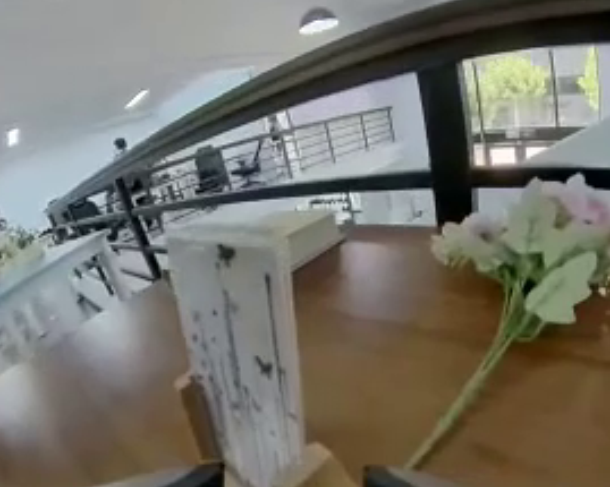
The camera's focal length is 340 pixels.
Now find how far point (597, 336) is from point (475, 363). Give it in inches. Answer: Roughly 3.6 inches
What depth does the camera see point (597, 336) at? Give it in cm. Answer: Roughly 18.8 centimetres
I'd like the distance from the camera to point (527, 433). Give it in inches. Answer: Roughly 5.6 inches
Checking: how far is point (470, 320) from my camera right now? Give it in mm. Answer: Roughly 248 millimetres
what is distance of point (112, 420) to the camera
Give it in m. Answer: Roughly 0.236 metres
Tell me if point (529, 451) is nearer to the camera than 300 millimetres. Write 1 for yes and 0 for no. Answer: 1
